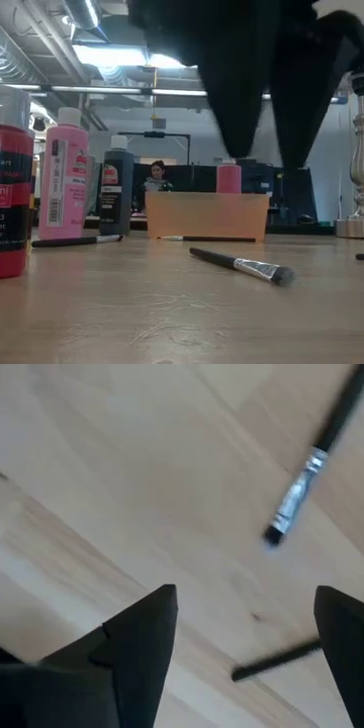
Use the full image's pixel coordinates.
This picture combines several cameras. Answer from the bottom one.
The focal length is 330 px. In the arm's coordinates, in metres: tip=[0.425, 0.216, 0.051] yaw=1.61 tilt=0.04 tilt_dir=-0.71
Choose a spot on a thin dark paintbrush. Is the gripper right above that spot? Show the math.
Thin dark paintbrush: at (302, 649)
Spot straight below the gripper: (243, 534)
Offset right in the picture ≈ 0.036 m
Offset up in the picture ≈ -0.070 m
Picture right, in the arm's axes = (cos(yaw), sin(yaw)) = (cos(1.61), sin(1.61)) = (-0.039, 0.999)
Picture up, in the arm's axes = (-sin(yaw), cos(yaw)) = (-0.999, -0.039)
Move = offset right × picture right + offset up × picture up = 0.036 × (-0.039, 0.999) + (-0.070) × (-0.999, -0.039) = (0.069, 0.039) m
New position = tip + move = (0.425, 0.216) + (0.069, 0.039) = (0.494, 0.255) m
Distance to move = √(0.069² + 0.039²) = 0.079 m
Lined up (within 0.02 m)? 0.079 ≥ 0.02, so no
